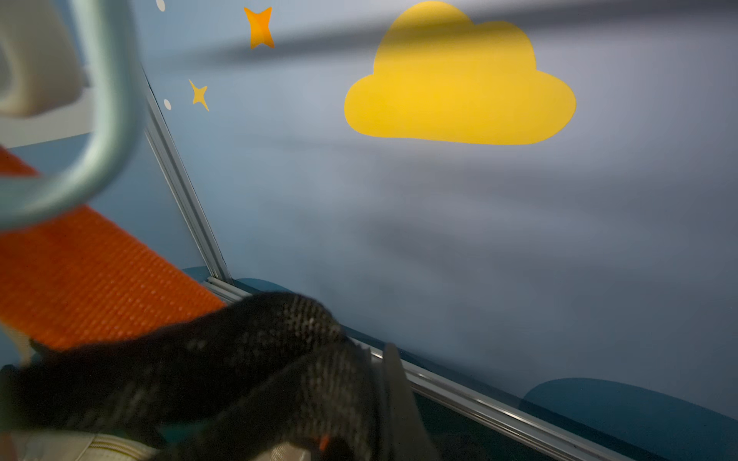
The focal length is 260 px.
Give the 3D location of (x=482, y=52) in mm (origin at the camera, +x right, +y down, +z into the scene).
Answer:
(116, -160, 262)

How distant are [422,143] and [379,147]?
61 mm

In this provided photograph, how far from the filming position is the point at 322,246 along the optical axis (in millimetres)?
512

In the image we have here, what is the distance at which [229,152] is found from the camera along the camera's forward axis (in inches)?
19.81

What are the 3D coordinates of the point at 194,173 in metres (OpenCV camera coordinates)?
(-0.404, -0.105, 0.600)

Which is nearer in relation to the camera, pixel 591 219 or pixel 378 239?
pixel 591 219

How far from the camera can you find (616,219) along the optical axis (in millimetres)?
275

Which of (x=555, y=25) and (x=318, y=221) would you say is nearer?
(x=555, y=25)

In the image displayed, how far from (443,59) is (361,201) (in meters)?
0.212

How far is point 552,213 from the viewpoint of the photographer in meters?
0.300

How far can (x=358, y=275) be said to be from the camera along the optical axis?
50.4cm

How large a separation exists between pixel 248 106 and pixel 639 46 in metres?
0.479

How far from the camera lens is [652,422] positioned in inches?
14.04

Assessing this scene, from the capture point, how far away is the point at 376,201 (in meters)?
0.405

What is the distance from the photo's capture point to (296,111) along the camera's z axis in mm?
392

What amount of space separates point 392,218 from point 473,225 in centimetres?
11.8

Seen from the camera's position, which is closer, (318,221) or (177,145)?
(318,221)
